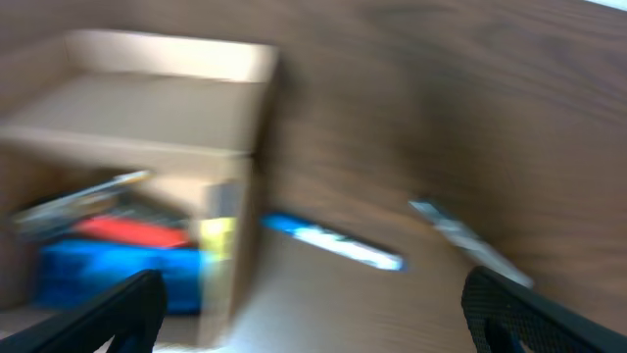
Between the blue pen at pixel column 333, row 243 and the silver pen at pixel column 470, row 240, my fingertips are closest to the blue pen.
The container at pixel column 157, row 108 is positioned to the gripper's left.
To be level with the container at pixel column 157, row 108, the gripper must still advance twenty centimetres.
